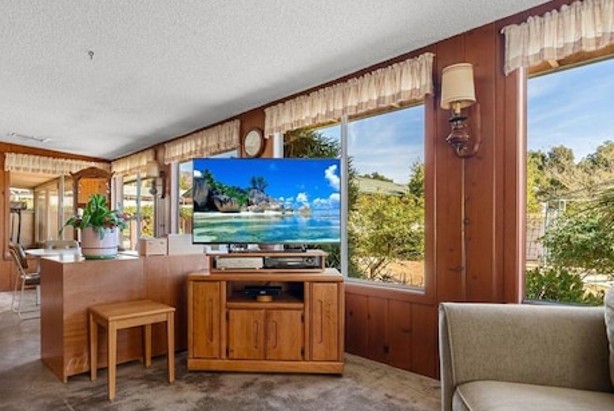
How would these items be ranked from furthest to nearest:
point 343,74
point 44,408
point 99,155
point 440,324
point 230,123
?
point 99,155 → point 230,123 → point 343,74 → point 44,408 → point 440,324

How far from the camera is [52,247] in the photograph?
4.24m

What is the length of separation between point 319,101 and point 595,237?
6.90 ft

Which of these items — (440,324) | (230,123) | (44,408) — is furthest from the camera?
(230,123)

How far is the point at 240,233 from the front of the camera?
2.76 metres

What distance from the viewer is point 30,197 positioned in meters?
6.98

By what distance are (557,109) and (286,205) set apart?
5.58 feet

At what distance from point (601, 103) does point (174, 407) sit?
284 centimetres

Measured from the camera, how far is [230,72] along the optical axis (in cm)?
316

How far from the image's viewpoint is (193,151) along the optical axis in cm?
481

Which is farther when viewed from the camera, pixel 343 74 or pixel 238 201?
pixel 343 74

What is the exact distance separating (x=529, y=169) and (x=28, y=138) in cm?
589

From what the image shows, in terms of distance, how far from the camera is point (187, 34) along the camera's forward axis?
252 cm

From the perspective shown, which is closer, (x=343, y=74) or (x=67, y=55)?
(x=67, y=55)

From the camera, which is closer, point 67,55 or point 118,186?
point 67,55

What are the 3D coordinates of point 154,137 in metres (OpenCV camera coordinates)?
(-2.12, -0.94, 5.25)

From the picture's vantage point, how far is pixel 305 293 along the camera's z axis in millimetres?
2599

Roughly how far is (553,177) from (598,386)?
1302 mm

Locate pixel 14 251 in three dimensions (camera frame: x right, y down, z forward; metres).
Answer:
(-3.14, 0.49, 3.83)

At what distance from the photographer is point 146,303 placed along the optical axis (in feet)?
8.23

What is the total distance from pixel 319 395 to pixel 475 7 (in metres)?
2.39

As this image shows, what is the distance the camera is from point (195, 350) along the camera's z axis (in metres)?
2.54

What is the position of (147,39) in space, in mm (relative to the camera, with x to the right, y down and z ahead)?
(-1071, -1104, 2560)
